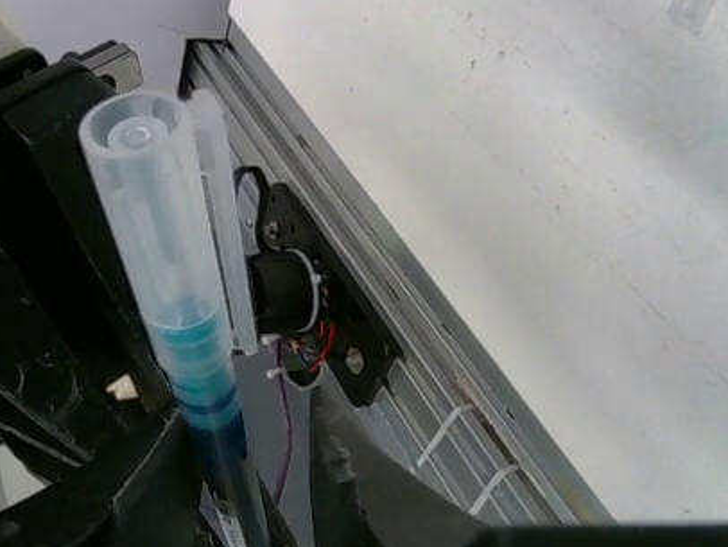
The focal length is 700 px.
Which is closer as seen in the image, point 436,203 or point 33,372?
point 33,372

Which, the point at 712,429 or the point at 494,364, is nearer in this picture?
the point at 712,429

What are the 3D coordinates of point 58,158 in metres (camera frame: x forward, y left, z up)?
(0.136, 0.061, 0.023)

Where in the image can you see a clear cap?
(153, 214)

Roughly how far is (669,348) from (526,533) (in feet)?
1.032

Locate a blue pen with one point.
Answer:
[214,420]

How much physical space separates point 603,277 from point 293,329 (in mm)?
256

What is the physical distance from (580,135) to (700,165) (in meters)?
0.062

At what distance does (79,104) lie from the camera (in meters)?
0.138

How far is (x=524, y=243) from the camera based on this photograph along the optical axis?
0.386 m

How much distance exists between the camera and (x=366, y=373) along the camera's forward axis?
506 millimetres

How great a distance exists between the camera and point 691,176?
310 mm

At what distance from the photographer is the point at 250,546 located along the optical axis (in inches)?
5.83

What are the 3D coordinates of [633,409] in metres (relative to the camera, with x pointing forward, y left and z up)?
(0.338, -0.125, -0.064)

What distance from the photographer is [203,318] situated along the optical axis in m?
0.094

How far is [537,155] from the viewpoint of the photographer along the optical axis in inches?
14.79

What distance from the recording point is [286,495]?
64.2 cm

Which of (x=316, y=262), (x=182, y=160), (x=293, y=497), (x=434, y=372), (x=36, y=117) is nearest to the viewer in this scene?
(x=182, y=160)

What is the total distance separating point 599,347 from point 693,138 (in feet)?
0.338
